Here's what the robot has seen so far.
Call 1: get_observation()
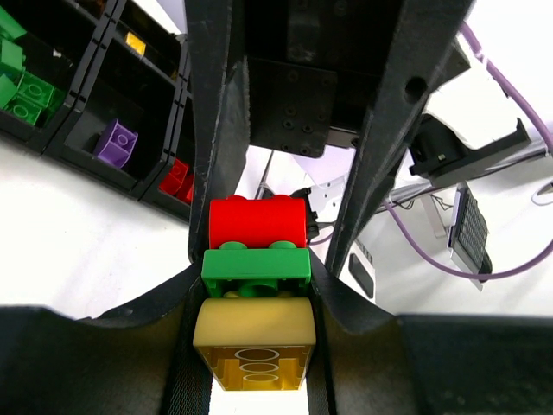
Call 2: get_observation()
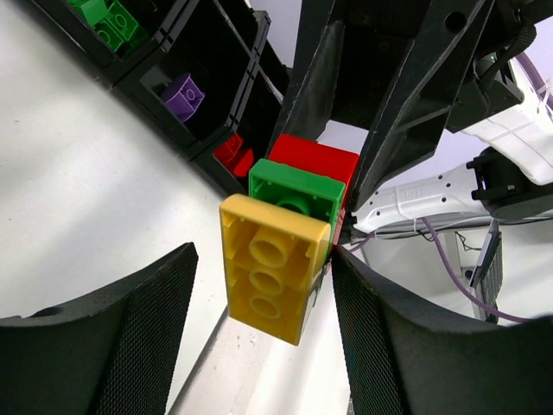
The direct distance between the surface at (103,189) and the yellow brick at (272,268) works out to 291 millimetres.
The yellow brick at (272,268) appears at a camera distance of 118 millimetres.
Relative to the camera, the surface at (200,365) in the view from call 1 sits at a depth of 97 millimetres.
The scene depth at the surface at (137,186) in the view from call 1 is 432 millimetres.
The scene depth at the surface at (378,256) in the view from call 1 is 1237 millimetres.
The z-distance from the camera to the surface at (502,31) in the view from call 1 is 620 millimetres.
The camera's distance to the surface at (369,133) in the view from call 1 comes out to 115 millimetres.
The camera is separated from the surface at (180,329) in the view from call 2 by 129 millimetres.
